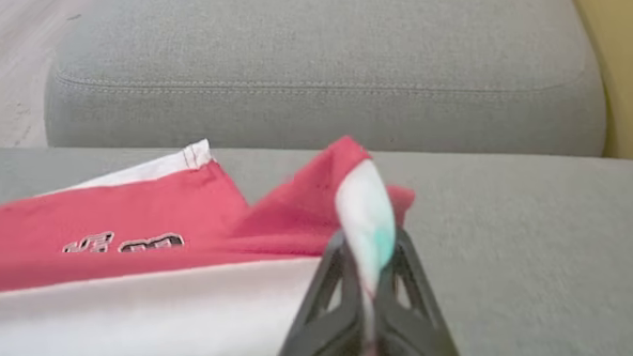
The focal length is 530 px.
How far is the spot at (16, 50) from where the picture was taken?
It's about 125.3 cm away.

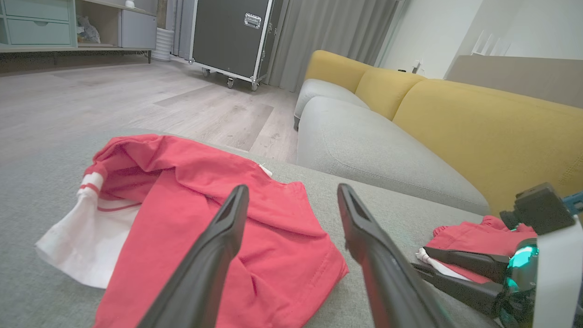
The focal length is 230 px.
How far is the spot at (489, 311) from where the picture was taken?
It's about 18.0 cm away.

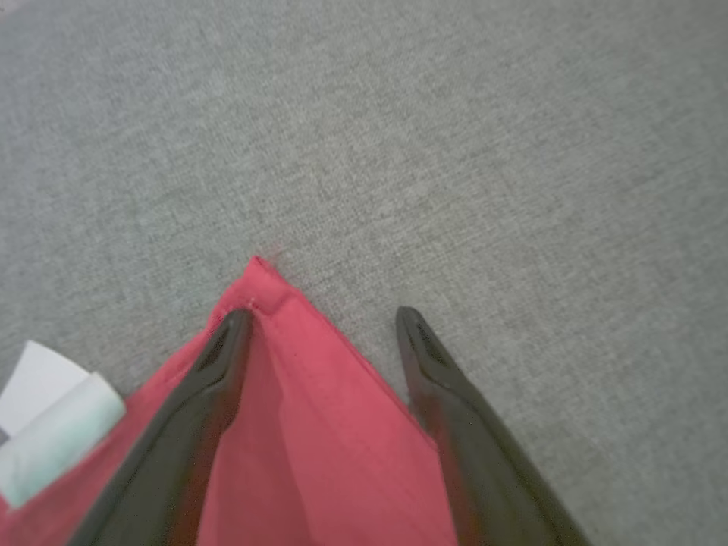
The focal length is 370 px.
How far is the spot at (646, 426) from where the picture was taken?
It's about 12.0 cm away.

